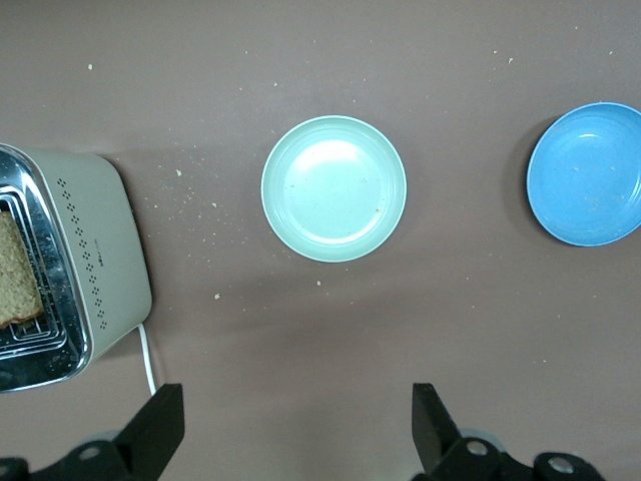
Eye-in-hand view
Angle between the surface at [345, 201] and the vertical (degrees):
89
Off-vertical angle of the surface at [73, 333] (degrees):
74
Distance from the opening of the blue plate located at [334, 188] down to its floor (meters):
0.015
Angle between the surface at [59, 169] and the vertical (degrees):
1
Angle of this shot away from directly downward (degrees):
9
